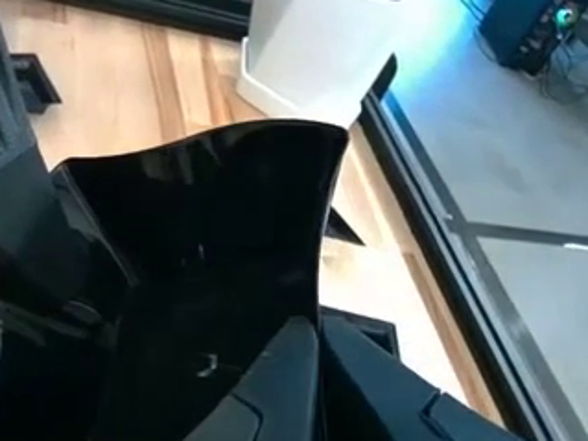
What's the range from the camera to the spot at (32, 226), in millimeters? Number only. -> 143
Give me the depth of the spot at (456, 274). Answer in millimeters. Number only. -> 469
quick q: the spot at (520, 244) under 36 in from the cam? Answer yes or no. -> No.
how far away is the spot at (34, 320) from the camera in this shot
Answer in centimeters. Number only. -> 15.5
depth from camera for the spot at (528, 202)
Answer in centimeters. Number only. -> 256.0
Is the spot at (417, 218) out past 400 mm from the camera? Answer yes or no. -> Yes.
